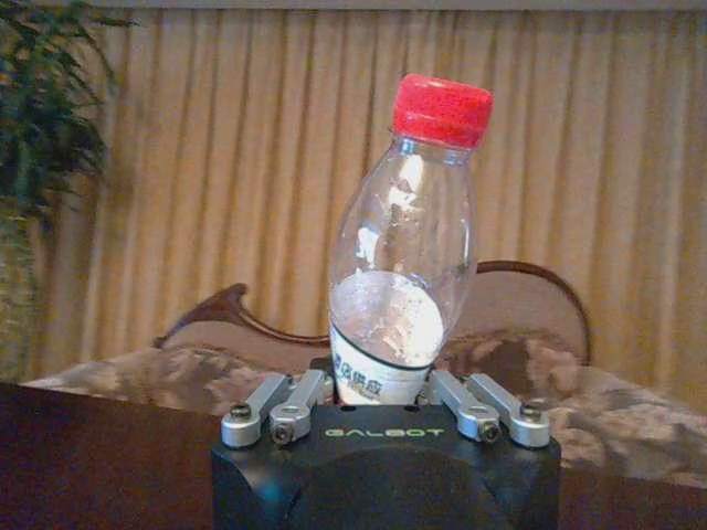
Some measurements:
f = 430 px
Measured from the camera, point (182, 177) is 2.4 meters away.
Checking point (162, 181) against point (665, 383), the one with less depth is point (665, 383).
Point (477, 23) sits 2.2 meters from the camera.
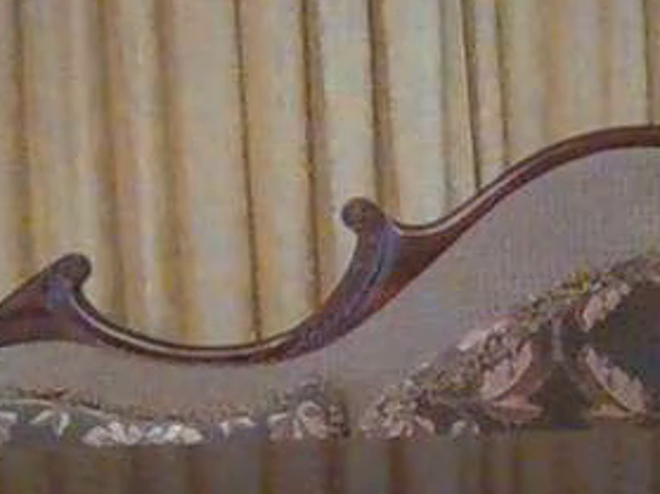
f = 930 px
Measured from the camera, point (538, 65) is 2.2 meters away.
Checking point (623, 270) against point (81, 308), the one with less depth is point (623, 270).
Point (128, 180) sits 2.3 meters from the camera.
